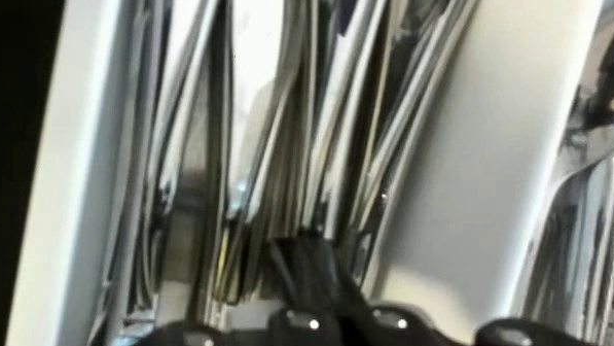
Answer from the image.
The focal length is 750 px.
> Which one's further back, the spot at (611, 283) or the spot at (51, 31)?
The spot at (611, 283) is the farther one.
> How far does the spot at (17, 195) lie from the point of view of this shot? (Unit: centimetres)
Depth: 16.4 cm.
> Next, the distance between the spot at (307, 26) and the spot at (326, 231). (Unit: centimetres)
The distance is about 4.4 cm.
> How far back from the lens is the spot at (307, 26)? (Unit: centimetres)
Estimated at 16.2 cm.
